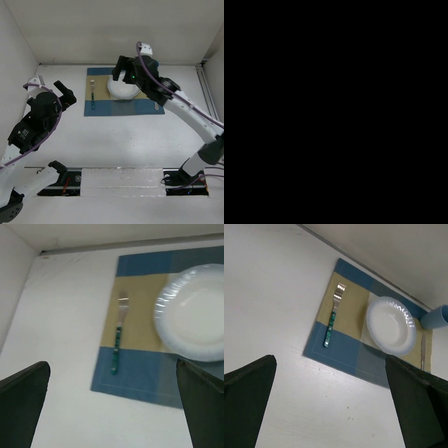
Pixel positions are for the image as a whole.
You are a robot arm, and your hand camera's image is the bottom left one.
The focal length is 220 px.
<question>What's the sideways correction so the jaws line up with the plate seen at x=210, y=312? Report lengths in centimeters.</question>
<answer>right: 19.4</answer>
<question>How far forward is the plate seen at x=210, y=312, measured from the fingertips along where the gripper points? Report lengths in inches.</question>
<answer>9.8</answer>
